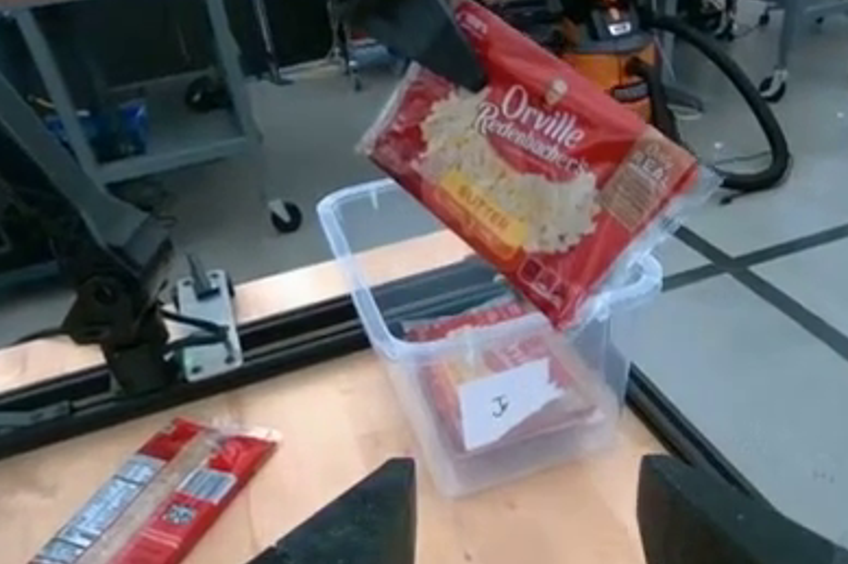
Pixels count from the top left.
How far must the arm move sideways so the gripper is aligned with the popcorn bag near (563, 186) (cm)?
Right by 4.3 cm
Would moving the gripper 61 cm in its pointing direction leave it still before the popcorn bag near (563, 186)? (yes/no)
No
